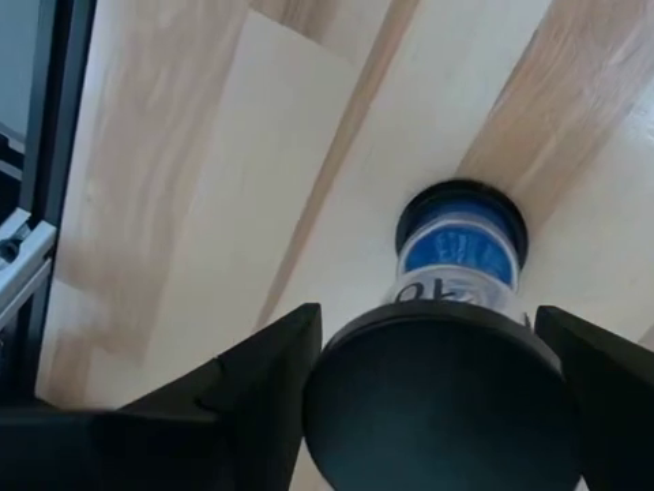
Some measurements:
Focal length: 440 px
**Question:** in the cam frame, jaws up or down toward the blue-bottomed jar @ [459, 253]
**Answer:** up

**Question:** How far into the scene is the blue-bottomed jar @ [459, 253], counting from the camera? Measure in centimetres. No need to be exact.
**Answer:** 13

